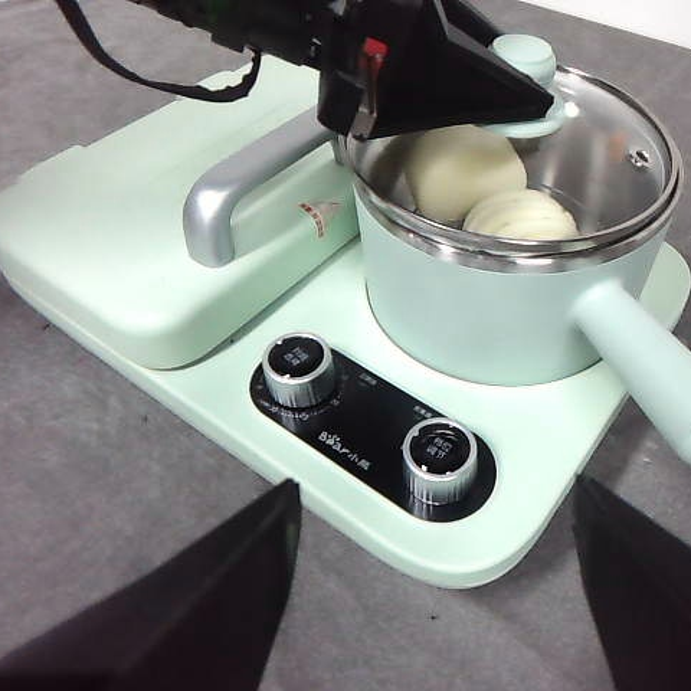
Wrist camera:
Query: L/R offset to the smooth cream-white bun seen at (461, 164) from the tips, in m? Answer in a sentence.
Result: The horizontal offset in the image from the tool tip to the smooth cream-white bun seen at (461, 164) is 0.013 m to the right.
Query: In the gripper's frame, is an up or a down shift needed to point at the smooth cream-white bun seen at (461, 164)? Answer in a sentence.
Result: For pointing at the smooth cream-white bun seen at (461, 164), the required vertical shift in the end effector's frame is up.
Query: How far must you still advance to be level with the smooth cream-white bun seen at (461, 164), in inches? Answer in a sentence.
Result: Along the tool axis, the smooth cream-white bun seen at (461, 164) sits beyond the tool tip by 9.6 in.
